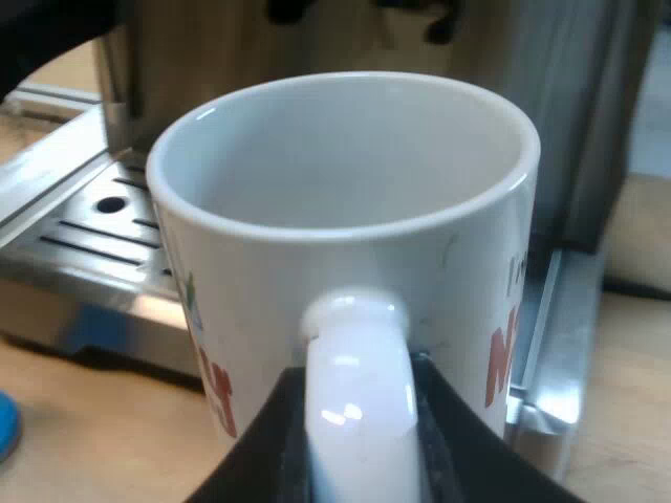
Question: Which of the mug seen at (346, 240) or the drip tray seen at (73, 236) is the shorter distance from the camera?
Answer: The mug.

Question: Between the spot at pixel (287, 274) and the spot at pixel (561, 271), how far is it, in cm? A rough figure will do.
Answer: Roughly 25 cm.

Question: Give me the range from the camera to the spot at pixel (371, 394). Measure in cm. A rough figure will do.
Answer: Roughly 9 cm.

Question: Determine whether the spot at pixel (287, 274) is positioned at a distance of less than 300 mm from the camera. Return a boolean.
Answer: True

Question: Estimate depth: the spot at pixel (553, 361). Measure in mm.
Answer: Roughly 286 mm.

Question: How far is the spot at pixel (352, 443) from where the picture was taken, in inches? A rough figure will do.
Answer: Roughly 4 in.

